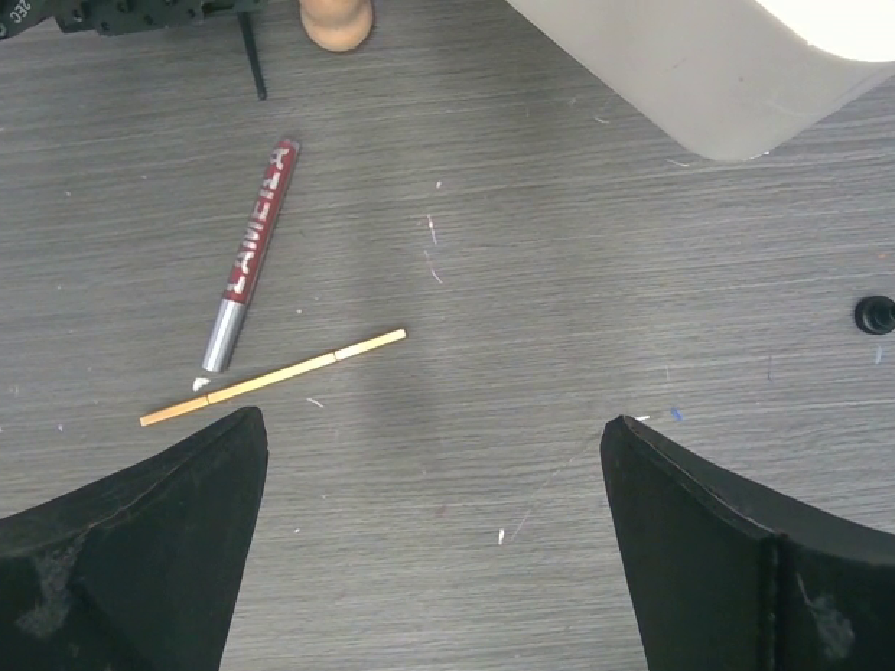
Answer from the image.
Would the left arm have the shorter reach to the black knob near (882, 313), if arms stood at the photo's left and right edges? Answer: no
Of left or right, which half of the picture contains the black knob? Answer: right
